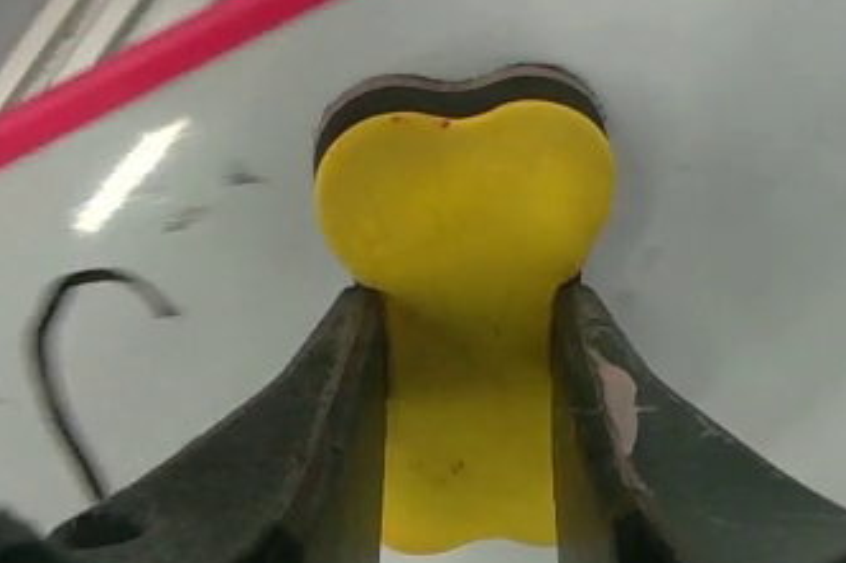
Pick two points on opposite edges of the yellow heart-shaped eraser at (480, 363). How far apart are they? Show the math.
Actual size ~ 6.2 cm
Endpoints: (457, 85), (495, 539)
Size in pixels = sqrt((495 - 457)**2 + (539 - 85)**2) = 456 px
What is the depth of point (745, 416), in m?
0.188
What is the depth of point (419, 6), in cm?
14.4
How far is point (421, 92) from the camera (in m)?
0.146
